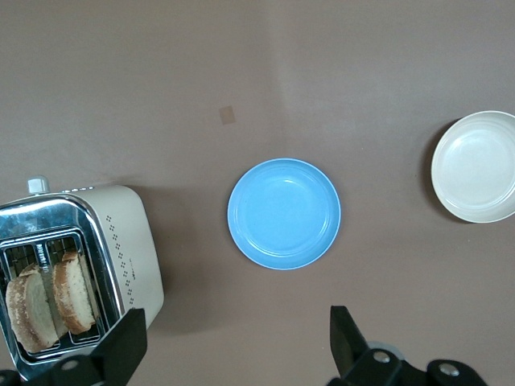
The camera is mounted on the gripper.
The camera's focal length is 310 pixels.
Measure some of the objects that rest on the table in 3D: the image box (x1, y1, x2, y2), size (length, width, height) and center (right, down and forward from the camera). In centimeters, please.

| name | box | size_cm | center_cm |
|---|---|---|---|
| blue plate | [228, 158, 341, 269] | [19.6, 19.4, 1.7] | [4.9, 3.9, 56.3] |

